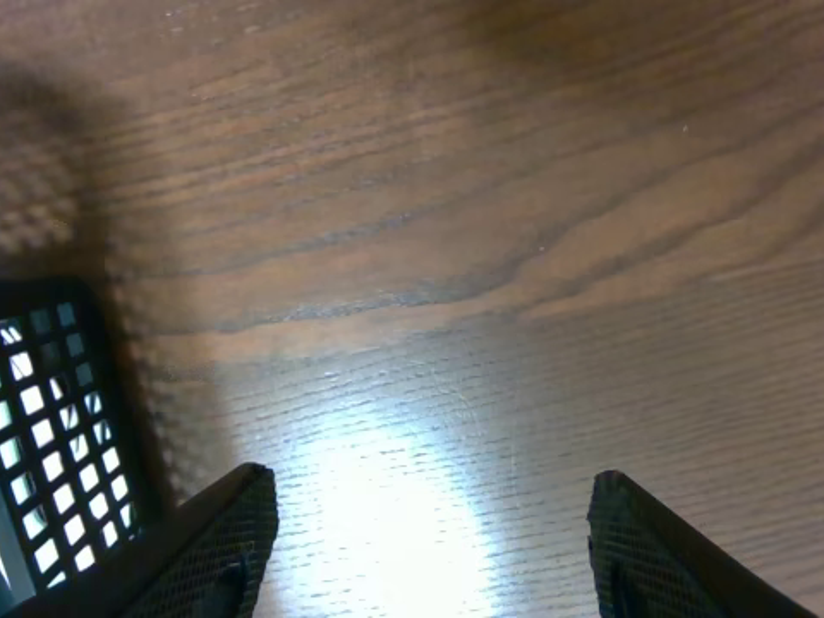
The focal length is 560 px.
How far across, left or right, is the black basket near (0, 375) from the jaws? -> 13.5 centimeters left.
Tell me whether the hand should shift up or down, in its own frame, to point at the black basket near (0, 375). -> Down.
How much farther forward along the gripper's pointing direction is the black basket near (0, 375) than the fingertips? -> 7.6 centimeters.
